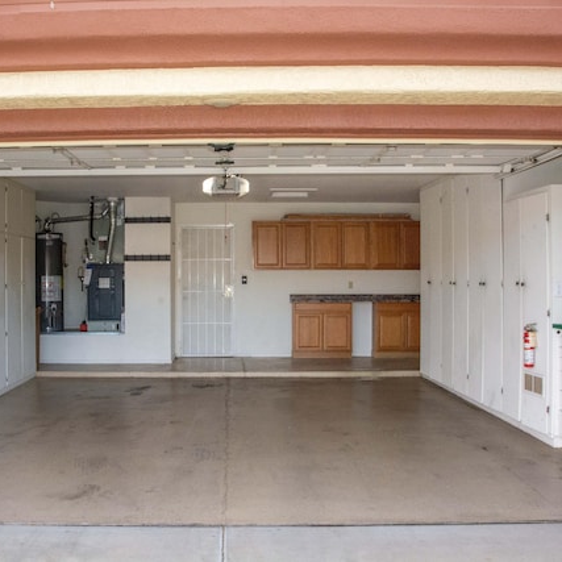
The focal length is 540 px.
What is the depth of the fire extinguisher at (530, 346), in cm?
473.4
